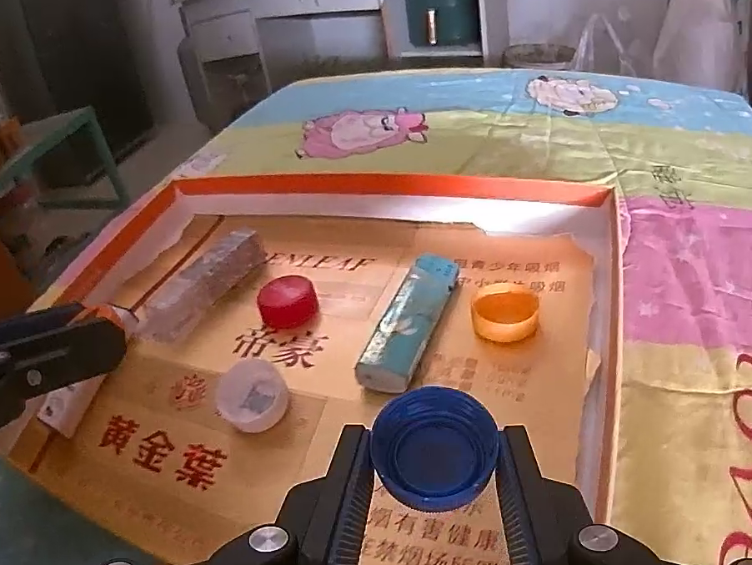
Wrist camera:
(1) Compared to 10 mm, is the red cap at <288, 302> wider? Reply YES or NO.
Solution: YES
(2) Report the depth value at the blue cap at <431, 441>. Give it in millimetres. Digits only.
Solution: 120
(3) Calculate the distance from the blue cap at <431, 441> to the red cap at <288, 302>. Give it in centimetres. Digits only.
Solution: 14.4
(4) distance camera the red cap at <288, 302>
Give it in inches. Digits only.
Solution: 9.5
